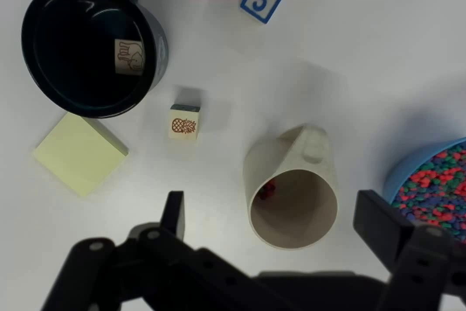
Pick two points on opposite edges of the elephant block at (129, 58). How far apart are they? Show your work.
Physical span: about 3.2 cm
Opposite edges: (129, 40), (129, 75)
Span in pixels = 75 - 40 = 35 px
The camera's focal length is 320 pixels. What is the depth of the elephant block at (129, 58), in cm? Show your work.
Depth = focal length * physical span / span in pixels = 320 * 3.2 / 35 = 29.3 cm
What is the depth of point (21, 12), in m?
0.331
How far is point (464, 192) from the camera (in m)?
0.340
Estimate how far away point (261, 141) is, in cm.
36.5
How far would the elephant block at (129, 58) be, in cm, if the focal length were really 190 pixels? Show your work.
Depth = focal length * physical span / span in pixels = 190 * 3.2 / 35 = 17.4 cm
